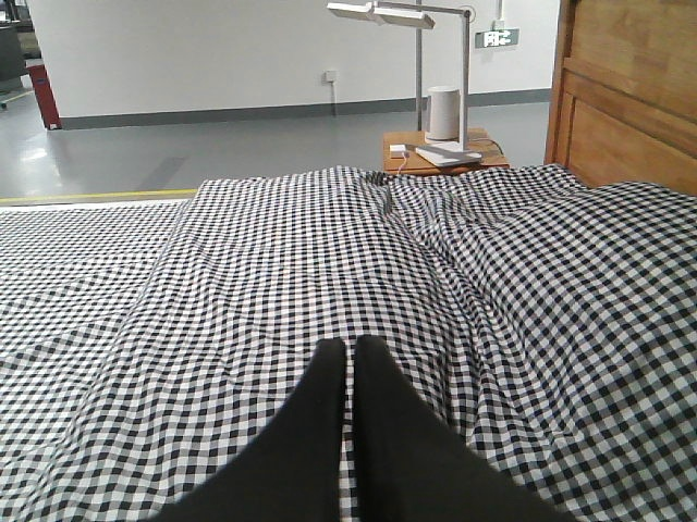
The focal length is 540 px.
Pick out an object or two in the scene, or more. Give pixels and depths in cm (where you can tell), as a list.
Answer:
- desk lamp (398, 14)
- white cylinder (441, 112): 190.3 cm

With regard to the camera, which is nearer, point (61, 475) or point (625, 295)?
point (61, 475)

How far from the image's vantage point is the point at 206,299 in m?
0.89

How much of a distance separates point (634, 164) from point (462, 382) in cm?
66.5

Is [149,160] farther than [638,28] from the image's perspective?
Yes

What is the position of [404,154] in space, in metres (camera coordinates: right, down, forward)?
(0.171, -0.310, 1.818)

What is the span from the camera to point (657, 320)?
25.11 inches

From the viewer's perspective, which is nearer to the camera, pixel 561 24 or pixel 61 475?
pixel 61 475

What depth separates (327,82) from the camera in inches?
188.42

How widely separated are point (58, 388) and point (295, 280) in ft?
1.32

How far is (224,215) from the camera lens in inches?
49.26

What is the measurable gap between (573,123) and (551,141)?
0.14 m

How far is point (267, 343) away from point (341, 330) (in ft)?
0.34

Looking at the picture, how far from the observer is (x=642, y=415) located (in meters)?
0.59

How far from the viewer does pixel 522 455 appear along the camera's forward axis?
61.6 centimetres

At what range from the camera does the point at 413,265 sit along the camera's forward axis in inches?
38.50

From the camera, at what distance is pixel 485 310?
2.870 ft

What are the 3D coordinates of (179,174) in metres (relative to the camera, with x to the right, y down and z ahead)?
(-1.150, -0.475, 3.540)
